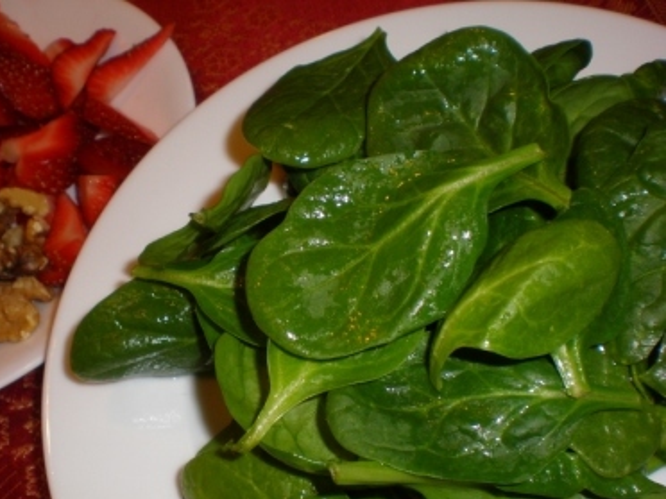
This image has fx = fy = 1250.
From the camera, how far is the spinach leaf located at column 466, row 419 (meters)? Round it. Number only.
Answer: 0.25
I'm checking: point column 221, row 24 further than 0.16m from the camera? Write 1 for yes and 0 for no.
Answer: 1
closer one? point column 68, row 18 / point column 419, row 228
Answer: point column 419, row 228
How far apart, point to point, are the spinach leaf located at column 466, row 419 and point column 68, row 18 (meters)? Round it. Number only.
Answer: 0.23
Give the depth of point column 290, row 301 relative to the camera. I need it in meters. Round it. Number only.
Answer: 0.25
